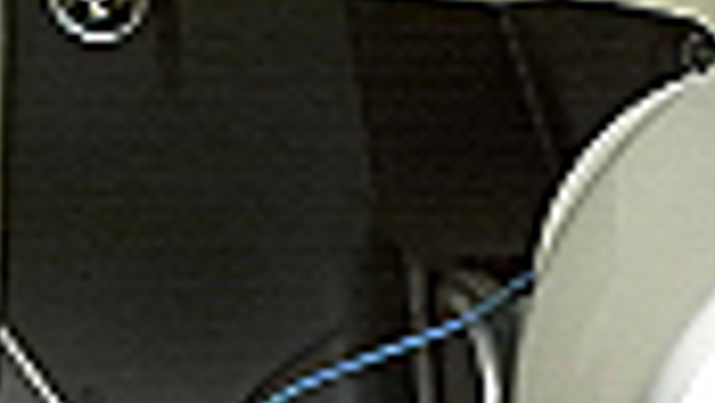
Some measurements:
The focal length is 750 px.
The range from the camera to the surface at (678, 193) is fifteen centimetres.
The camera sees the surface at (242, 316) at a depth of forty-five centimetres.
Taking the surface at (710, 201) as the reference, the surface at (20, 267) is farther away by twenty-eight centimetres.
